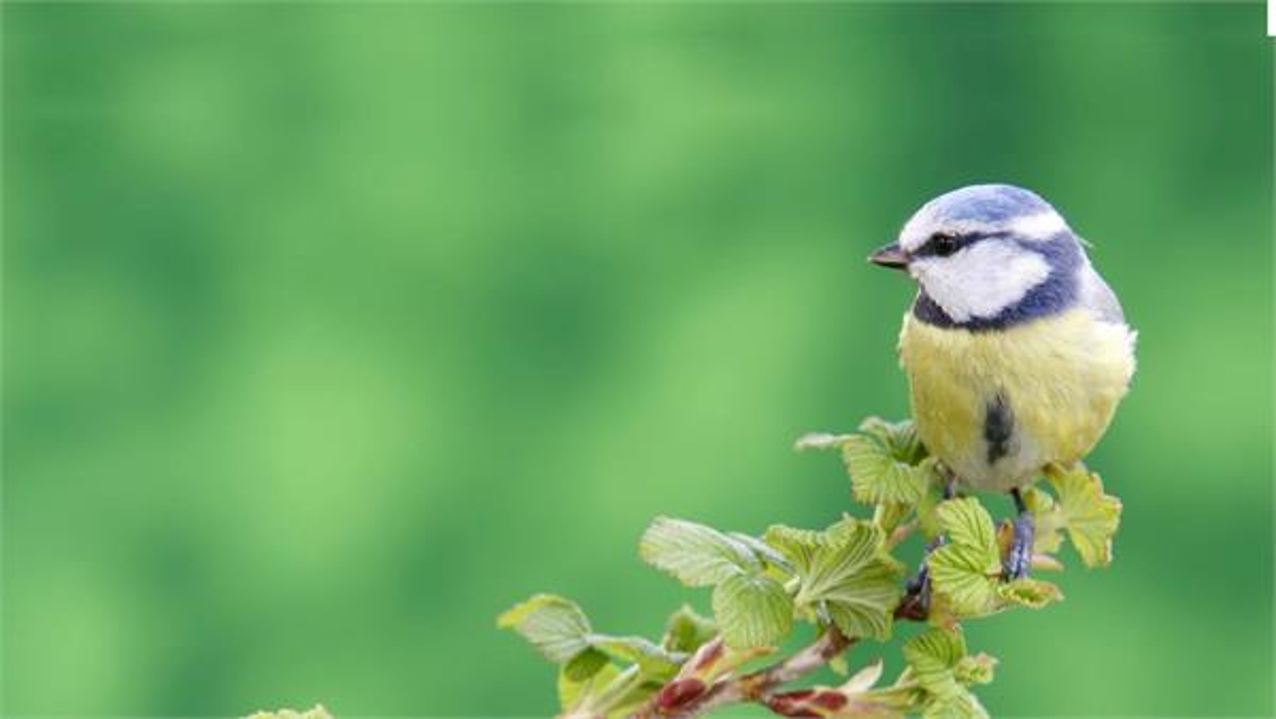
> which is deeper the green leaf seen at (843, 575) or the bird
The bird
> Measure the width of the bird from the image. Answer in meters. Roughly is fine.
0.05 metres
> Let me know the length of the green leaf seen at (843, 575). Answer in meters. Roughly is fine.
0.03 metres
